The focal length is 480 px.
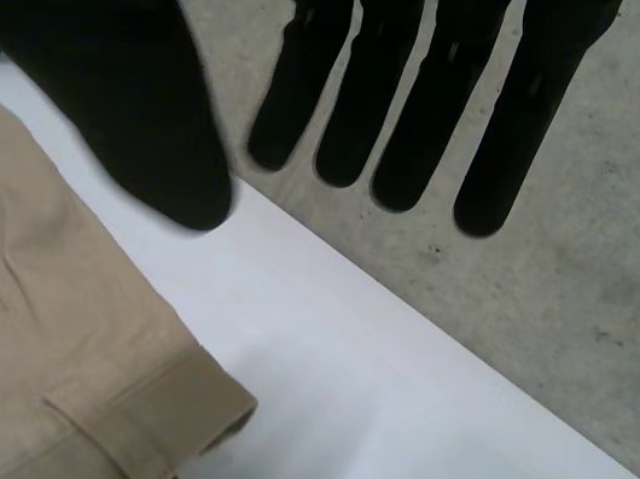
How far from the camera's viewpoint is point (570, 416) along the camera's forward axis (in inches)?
21.48

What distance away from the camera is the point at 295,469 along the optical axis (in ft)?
0.939

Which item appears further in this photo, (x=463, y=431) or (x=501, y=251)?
(x=501, y=251)

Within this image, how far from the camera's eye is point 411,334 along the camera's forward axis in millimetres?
528

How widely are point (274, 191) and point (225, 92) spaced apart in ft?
0.524

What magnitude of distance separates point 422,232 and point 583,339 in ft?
0.714

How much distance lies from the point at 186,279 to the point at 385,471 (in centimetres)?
22.8

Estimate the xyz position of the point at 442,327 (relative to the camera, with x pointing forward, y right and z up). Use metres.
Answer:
(0.588, 0.152, -0.109)

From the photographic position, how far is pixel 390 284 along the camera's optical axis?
1.995 feet

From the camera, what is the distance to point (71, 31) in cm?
6.3

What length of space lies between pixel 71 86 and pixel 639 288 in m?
0.581

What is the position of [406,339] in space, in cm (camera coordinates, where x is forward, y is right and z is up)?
(51.4, 9.3, -10.8)

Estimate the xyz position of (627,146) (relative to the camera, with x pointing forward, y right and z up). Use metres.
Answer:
(0.491, 0.323, 0.098)

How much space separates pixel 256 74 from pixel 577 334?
1.699 feet

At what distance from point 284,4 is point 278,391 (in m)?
0.502

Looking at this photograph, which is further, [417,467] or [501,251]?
[501,251]

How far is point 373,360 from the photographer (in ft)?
1.455

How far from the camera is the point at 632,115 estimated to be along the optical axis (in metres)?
0.485

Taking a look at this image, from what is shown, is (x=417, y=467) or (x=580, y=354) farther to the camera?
(x=580, y=354)

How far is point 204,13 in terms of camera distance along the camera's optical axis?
0.670 metres

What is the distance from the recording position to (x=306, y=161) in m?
0.638
